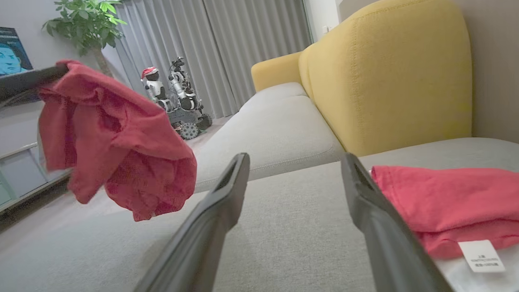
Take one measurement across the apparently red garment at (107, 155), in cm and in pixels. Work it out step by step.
Actual size ≈ 13.5 cm
Endpoints: (80, 202), (142, 97)
Apparent size = sqrt((142 - 80)^2 + (202 - 97)^2) = 122 px
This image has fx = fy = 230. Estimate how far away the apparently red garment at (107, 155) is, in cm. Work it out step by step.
Distance from the camera = focal length * actual size / apparent size = 230 * 13.5 / 122 = 25.5 cm
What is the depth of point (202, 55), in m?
3.58
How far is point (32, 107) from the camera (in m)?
2.10
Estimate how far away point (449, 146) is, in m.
0.46
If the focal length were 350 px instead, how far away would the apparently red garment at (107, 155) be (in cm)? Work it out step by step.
Distance from the camera = focal length * actual size / apparent size = 350 * 13.5 / 122 = 38.7 cm
